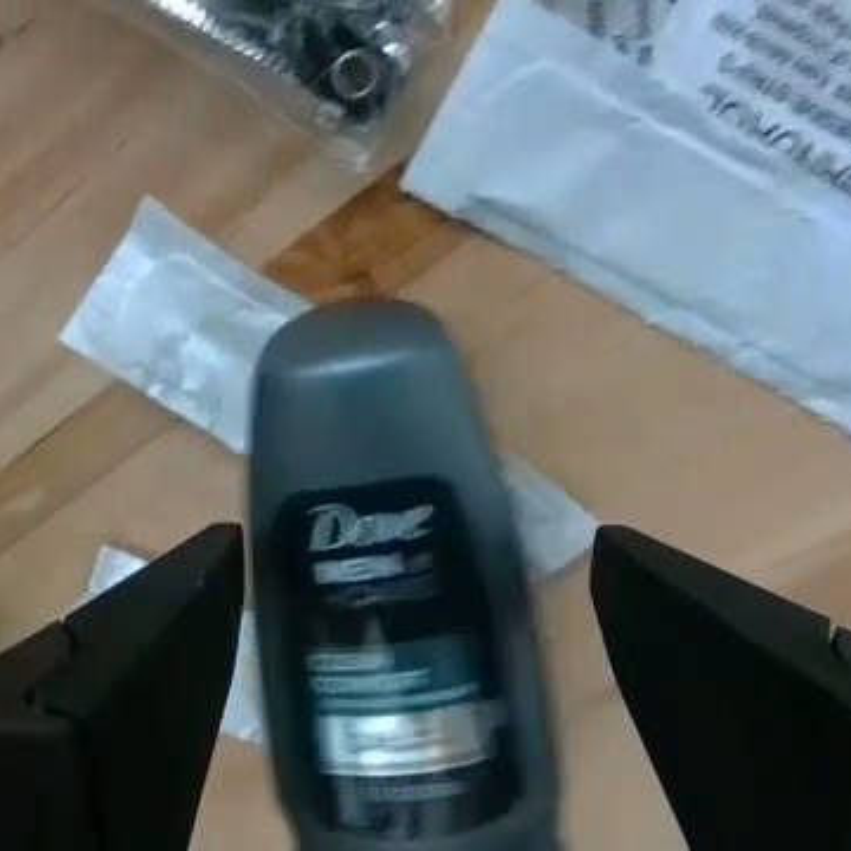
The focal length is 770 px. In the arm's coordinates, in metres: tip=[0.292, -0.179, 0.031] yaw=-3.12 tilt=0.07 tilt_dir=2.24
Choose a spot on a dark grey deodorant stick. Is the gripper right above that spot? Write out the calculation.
Dark grey deodorant stick: at (393, 603)
Spot straight below the gripper: (412, 558)
Error right in the picture ≈ -0.003 m
Error up in the picture ≈ -0.007 m
Picture right, in the arm's axes = (cos(yaw), sin(yaw)) = (cos(-3.12), sin(-3.12)) = (-1.000, -0.022)
Picture up, in the arm's axes = (-sin(yaw), cos(yaw)) = (0.022, -1.000)
Move = error right × picture right + error up × picture up = -0.003 × (-1.000, -0.022) + (-0.007) × (0.022, -1.000) = (0.003, 0.007) m
Goal = tip + move = (0.292, -0.179) + (0.003, 0.007) = (0.295, -0.172) m
Distance to move = √(0.003² + 0.007²) = 0.008 m
Lined up (within 0.02 m)? 0.008 < 0.02, so yes
